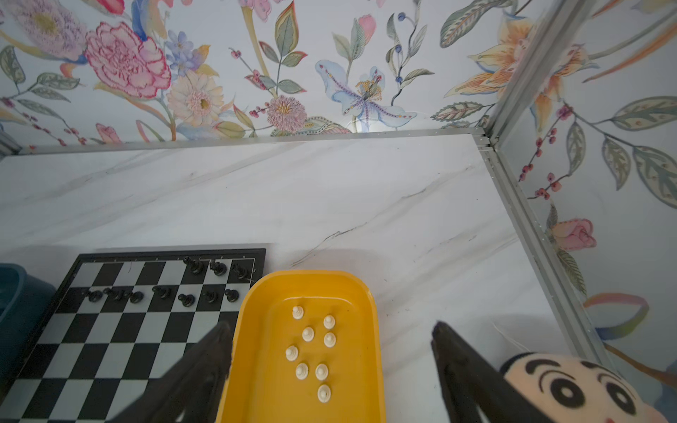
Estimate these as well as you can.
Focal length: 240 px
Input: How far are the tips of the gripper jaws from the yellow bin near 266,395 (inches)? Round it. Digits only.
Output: 10
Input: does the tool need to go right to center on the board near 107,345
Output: no
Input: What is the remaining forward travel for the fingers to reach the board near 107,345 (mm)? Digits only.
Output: 139
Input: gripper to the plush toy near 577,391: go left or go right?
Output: right
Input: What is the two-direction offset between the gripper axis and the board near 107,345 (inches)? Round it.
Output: left: 11, down: 8
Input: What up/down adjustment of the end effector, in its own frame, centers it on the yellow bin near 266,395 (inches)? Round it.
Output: down: 9
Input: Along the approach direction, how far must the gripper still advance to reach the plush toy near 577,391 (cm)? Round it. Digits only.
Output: 5
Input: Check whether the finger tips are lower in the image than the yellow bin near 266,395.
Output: no
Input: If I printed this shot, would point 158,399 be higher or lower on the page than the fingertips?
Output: lower
